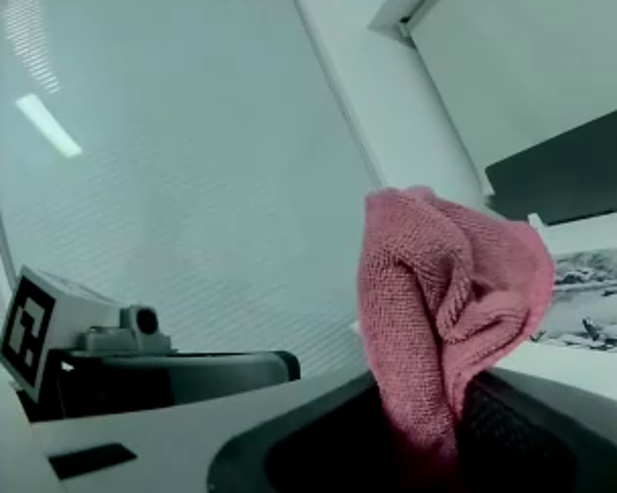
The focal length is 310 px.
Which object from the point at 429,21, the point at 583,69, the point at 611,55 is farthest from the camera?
the point at 429,21

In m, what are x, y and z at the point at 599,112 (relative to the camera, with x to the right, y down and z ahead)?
(0.797, -0.378, 0.543)

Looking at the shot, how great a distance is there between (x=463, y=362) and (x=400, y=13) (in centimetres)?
143.2

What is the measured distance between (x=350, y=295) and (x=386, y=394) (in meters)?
0.948

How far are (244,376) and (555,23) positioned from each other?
1.079 meters

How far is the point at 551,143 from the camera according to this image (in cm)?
59.2

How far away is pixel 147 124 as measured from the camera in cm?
95.9

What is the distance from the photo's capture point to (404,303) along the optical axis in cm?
8.1

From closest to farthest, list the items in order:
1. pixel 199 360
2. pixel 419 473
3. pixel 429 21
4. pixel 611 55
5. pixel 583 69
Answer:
pixel 419 473 < pixel 199 360 < pixel 611 55 < pixel 583 69 < pixel 429 21

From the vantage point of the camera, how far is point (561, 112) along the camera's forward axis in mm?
658

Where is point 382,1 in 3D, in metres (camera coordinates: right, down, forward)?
(0.220, -0.974, 0.977)

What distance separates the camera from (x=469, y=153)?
3.561ft

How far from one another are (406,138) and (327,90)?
35.8cm

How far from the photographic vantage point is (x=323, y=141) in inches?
41.59

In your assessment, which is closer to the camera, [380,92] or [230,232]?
[230,232]

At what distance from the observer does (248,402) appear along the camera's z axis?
0.270 feet

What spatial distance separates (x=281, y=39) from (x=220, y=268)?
33.52 inches

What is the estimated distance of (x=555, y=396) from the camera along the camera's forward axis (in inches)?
2.25

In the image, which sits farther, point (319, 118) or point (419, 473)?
point (319, 118)

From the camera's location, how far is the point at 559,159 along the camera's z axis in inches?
23.24

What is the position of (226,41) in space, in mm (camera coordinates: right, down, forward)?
(-346, -716, 1023)

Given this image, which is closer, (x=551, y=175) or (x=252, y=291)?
(x=551, y=175)
